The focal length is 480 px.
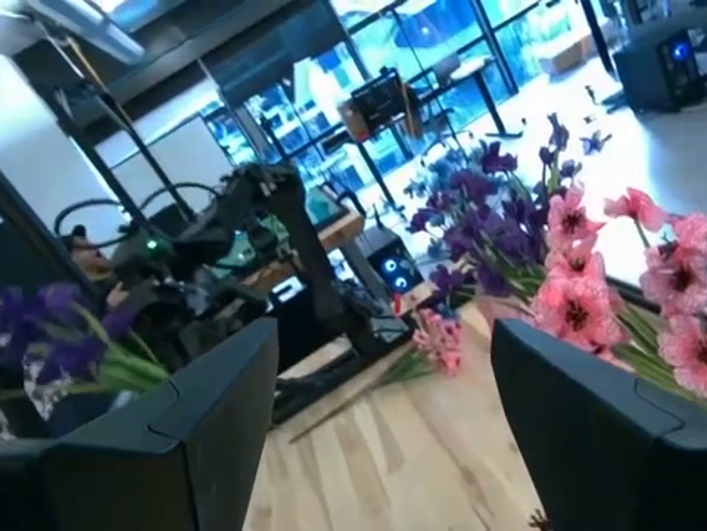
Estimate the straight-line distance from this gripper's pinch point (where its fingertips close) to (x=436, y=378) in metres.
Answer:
0.72

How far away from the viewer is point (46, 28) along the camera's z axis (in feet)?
12.79

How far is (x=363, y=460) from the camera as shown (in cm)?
72.6

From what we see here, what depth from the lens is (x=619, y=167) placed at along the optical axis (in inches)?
111.63

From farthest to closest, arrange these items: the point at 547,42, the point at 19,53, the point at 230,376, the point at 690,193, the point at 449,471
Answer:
the point at 547,42
the point at 19,53
the point at 690,193
the point at 449,471
the point at 230,376

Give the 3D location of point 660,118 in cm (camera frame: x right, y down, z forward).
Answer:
(198.3, -94.6, 306.0)

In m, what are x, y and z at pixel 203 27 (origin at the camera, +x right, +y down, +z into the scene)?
(-1.318, -2.095, 4.155)

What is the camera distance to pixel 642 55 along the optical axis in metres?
3.18

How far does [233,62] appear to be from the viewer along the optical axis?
421.6cm

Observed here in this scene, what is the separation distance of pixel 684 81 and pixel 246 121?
3249mm

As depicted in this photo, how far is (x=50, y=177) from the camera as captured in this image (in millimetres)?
3900

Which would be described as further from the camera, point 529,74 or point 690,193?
point 529,74

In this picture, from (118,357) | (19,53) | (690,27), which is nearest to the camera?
(118,357)

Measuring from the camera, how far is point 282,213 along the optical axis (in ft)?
2.83

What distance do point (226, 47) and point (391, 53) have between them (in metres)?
1.48

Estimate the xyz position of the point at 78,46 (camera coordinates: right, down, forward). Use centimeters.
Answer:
(-237.0, -188.5, 404.6)

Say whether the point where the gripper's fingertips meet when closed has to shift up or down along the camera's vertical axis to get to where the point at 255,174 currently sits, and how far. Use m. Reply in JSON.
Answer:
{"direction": "up", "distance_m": 0.171}

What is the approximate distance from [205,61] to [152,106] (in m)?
0.63

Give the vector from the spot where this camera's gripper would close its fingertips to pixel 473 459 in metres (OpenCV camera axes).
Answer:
(0.145, 0.233, 0.511)

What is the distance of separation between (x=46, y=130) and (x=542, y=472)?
4.73m

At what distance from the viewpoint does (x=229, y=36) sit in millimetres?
4174

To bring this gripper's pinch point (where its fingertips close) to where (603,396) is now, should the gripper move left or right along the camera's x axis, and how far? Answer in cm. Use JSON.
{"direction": "right", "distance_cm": 2.7}

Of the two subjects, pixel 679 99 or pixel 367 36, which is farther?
pixel 367 36

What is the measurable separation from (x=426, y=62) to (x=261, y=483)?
4.29 m

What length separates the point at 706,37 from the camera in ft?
10.18

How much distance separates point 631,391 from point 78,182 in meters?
4.61

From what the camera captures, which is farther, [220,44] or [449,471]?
[220,44]
